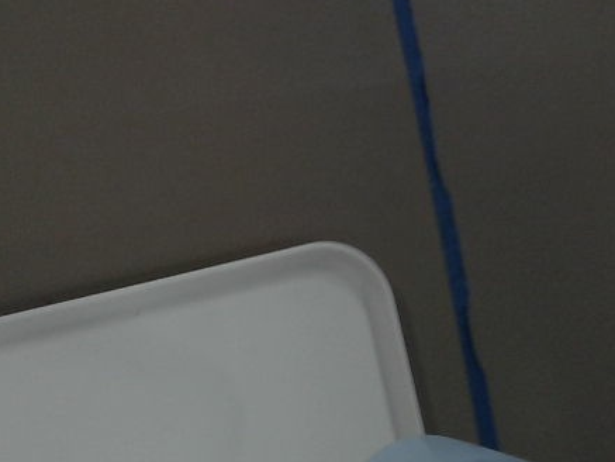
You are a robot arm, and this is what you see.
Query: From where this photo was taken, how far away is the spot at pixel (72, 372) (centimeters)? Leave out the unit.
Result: 29.1
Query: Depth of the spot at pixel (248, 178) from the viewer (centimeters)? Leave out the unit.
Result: 32.2
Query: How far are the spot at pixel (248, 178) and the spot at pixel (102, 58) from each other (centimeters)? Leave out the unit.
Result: 8.9
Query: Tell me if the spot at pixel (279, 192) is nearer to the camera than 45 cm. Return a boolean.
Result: true
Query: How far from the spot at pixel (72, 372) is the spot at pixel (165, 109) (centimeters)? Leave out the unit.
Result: 13.1
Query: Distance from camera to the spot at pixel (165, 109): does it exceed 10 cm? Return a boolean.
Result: true
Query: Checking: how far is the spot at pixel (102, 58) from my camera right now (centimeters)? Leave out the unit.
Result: 31.5
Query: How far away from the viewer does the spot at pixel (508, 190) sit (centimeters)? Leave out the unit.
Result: 35.0
